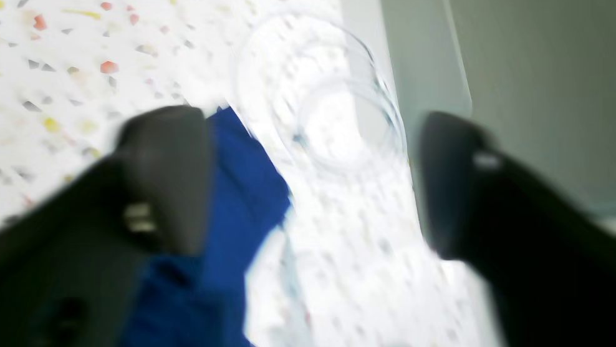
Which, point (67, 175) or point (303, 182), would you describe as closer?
point (67, 175)

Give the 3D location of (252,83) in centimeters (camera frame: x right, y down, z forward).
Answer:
(-5.7, -9.1, 34.6)

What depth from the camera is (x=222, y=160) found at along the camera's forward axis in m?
0.31

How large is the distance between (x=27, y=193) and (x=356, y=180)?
283 millimetres

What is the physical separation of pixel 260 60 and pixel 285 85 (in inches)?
1.42

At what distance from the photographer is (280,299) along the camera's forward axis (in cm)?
30.8

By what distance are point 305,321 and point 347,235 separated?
0.293ft

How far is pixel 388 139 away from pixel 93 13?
0.32 m

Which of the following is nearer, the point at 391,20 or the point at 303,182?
the point at 303,182

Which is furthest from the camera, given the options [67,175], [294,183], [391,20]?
[391,20]

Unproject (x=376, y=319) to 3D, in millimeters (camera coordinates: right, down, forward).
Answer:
(67, 142, 337)

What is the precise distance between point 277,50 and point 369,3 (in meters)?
0.16

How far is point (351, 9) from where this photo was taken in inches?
16.54

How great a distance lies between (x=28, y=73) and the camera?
27.1 centimetres

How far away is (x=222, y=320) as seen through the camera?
283 mm

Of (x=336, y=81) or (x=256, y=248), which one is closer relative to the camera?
(x=256, y=248)

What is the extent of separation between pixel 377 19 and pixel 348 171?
212mm

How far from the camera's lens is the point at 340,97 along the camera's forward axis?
0.39 meters

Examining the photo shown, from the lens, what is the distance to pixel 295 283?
1.036 feet

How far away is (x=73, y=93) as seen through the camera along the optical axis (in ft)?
0.92

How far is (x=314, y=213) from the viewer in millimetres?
339

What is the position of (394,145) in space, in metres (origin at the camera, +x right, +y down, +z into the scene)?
(0.102, -0.033, 0.397)

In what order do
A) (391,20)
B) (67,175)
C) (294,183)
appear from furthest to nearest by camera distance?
(391,20), (294,183), (67,175)
